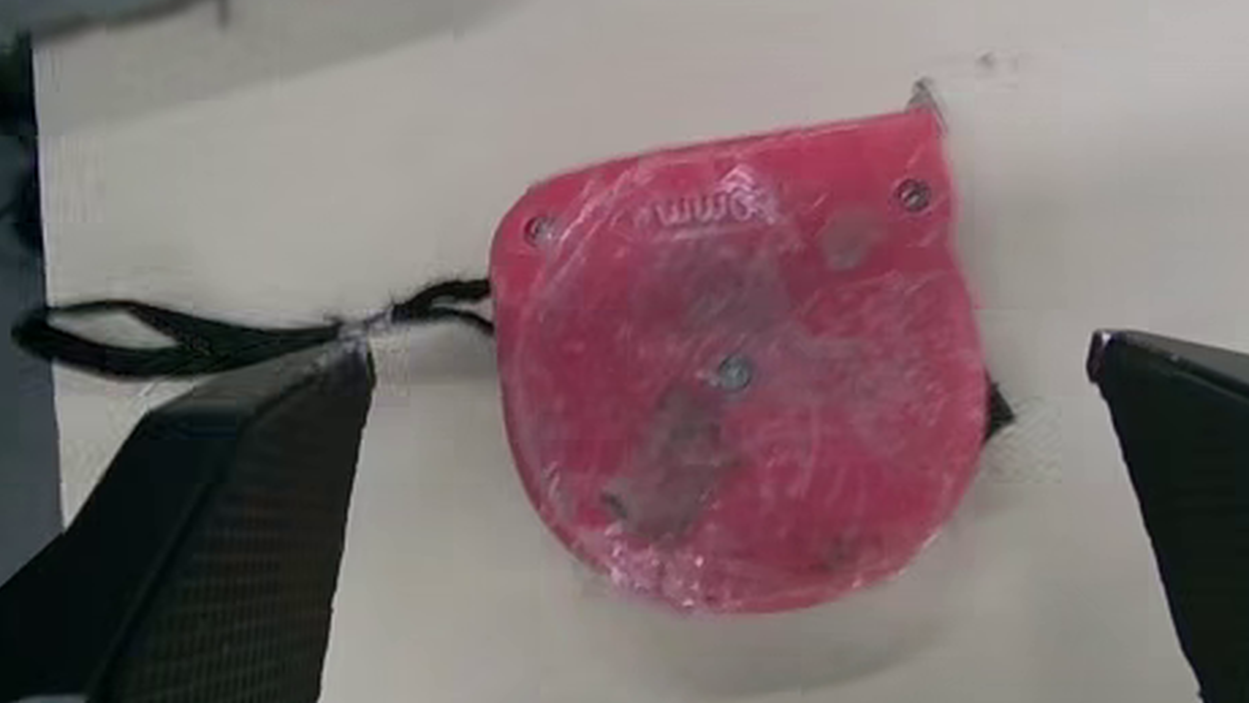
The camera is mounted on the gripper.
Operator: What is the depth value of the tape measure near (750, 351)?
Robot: Close to 121 mm.
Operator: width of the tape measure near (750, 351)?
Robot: Close to 54 mm.
